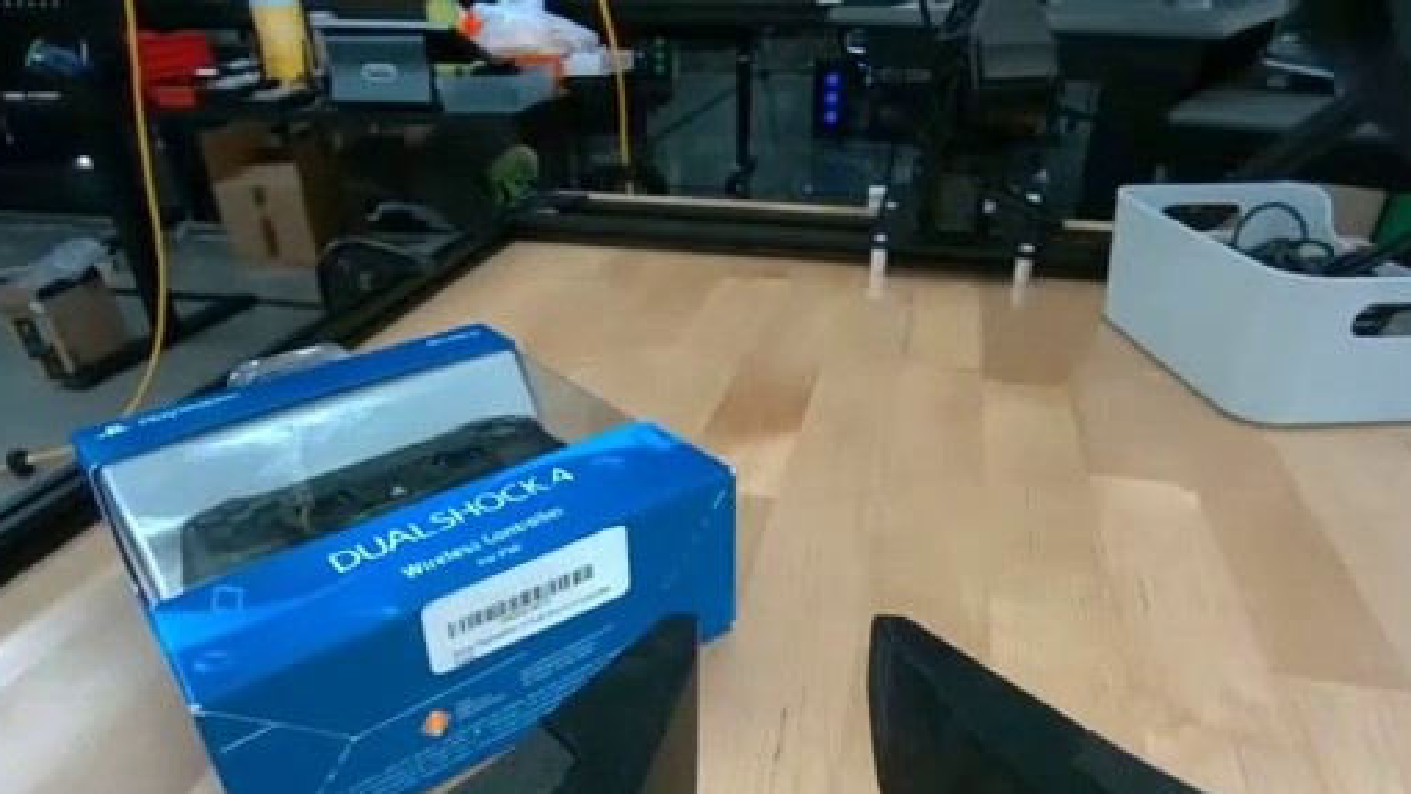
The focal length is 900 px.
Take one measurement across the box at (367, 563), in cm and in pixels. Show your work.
Actual size ≈ 16.7 cm
Opposite edges: (163, 652), (668, 433)
Size in pixels = √((668 − 163)² + (652 − 433)²) = 550 px
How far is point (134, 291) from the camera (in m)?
2.97
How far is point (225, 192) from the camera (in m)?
3.40
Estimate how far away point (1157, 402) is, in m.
0.49
